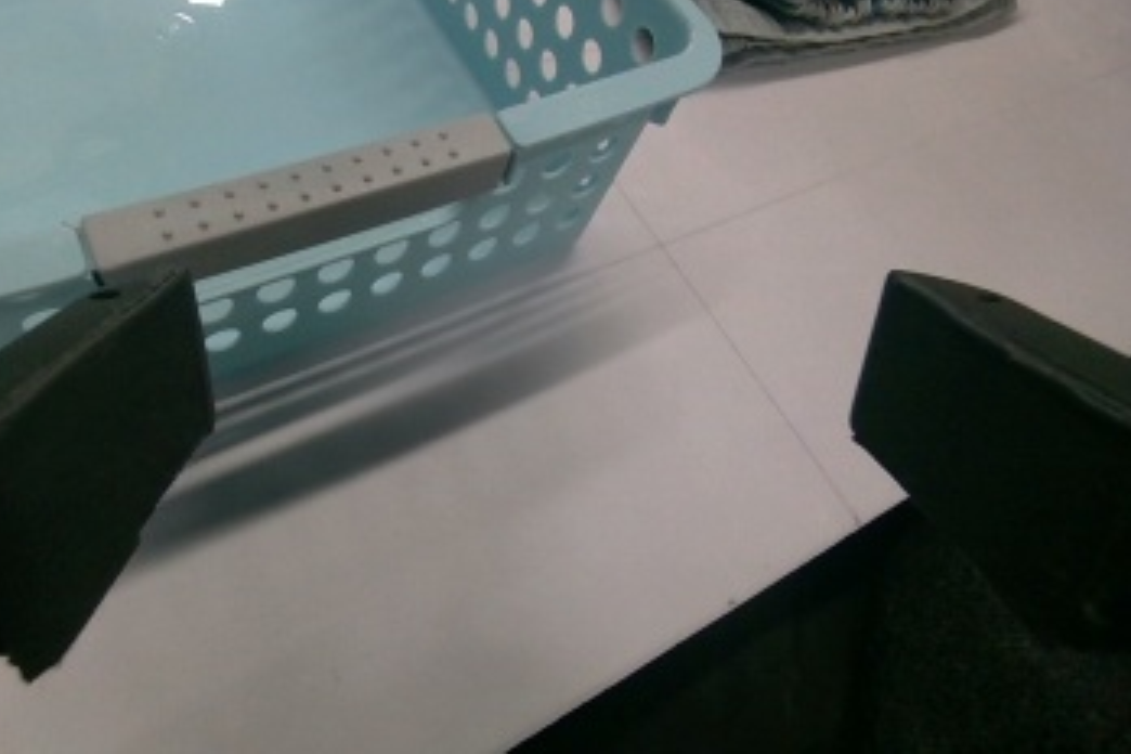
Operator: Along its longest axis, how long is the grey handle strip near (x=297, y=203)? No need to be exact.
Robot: 8cm.
